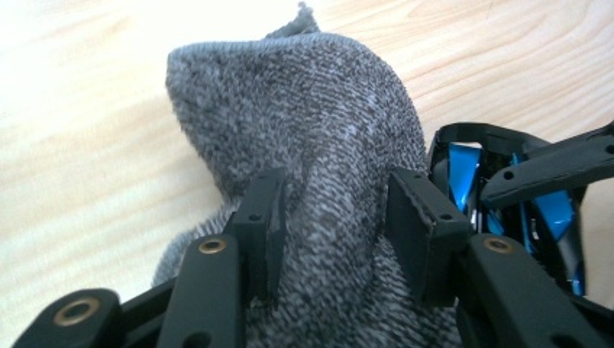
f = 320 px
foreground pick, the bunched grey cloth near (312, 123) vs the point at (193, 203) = bunched grey cloth near (312, 123)
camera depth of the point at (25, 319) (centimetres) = 11.5
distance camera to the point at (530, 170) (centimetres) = 10.6
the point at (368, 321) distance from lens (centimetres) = 7.8
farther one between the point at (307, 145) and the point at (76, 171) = point at (76, 171)
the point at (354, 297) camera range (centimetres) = 7.7
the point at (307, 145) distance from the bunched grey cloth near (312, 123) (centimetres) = 0.7
